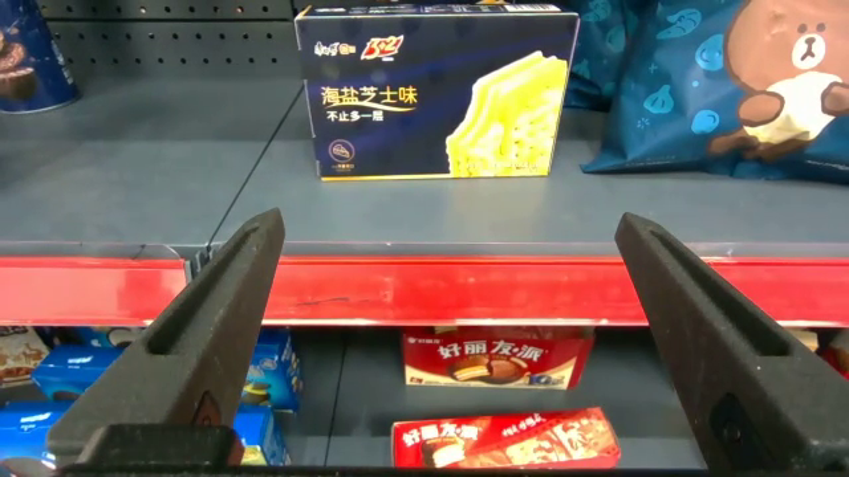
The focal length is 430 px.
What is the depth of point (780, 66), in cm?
25.0
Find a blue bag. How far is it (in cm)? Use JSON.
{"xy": [718, 80], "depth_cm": 26.1}
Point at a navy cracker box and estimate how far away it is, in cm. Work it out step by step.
Pixel: (435, 92)
Edges: (305, 92), (565, 88)
Span in pixels = √((565 − 305)² + (92 − 88)²) = 260 px
Real span ≈ 16.5 cm
Distance from the camera = focal length × real span / span in pixels = 430 × 16.5 / 260 = 27.3 cm
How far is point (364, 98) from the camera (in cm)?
26.7
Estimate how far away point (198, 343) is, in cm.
7.9
